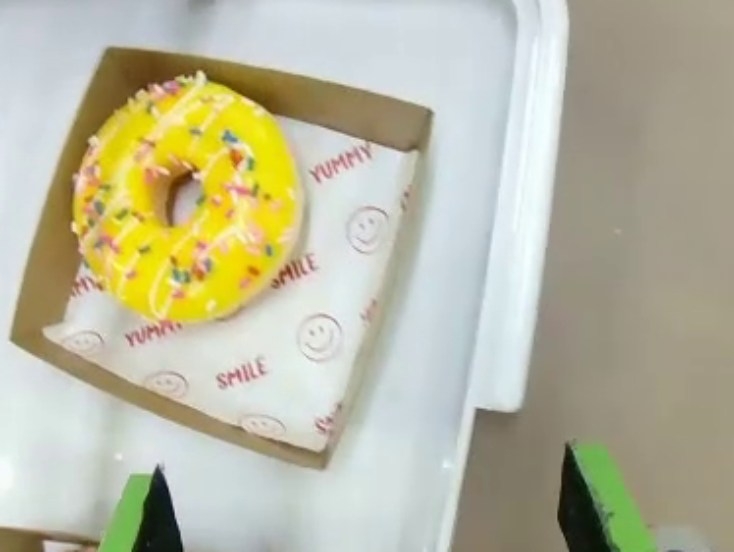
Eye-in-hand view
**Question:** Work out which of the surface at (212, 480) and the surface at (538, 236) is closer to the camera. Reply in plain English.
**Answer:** Of the surface at (212, 480) and the surface at (538, 236), the one in front from the camera's view is the surface at (538, 236).

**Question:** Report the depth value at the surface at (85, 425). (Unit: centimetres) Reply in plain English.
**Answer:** Measured from the camera, the surface at (85, 425) is 28.6 centimetres away.

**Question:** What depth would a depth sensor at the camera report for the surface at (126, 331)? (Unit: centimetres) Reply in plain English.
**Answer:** In this image, the depth of the surface at (126, 331) is roughly 28.4 centimetres.

